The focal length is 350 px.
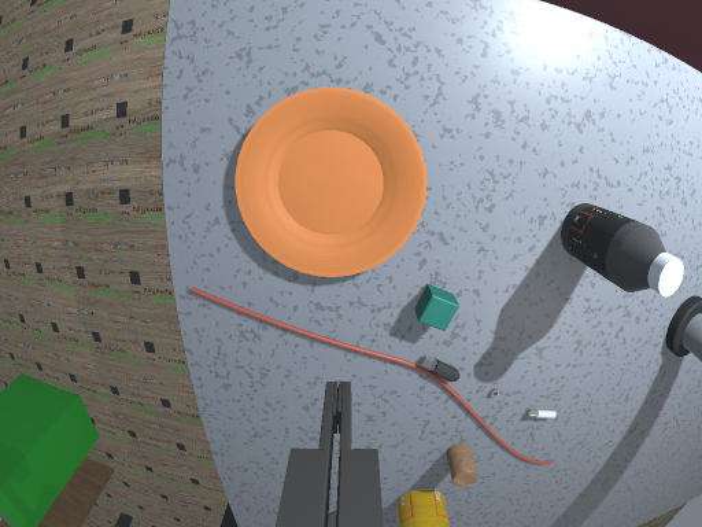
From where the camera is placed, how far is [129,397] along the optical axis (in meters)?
1.621

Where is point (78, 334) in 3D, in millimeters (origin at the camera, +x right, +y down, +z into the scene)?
(-1499, 389, 1498)

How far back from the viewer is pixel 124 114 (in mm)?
1127

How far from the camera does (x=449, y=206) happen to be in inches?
11.82

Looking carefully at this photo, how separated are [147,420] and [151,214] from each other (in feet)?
4.108

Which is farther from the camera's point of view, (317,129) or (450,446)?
(450,446)

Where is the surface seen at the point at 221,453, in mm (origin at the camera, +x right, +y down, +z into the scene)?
(-183, 269, 423)

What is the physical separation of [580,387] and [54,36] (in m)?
2.190

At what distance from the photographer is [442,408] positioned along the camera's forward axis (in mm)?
377

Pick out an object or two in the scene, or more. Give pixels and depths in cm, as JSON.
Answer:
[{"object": "block", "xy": [436, 308], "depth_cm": 30.2}, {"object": "bottle", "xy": [620, 250], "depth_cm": 21.3}, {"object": "battery", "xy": [540, 413], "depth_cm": 37.0}, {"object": "plate", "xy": [331, 181], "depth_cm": 29.3}, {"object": "cylinder", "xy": [461, 464], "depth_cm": 36.4}, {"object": "plug", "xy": [439, 368], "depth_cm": 34.1}]

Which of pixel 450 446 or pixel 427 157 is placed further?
pixel 450 446

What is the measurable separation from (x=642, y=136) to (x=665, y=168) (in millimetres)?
53

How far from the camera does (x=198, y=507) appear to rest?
198.3 cm

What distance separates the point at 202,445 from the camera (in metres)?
1.707

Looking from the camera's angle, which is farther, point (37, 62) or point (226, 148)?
point (37, 62)

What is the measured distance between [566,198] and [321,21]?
10.94 inches

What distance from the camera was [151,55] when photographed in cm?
104.8

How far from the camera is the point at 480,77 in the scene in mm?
260
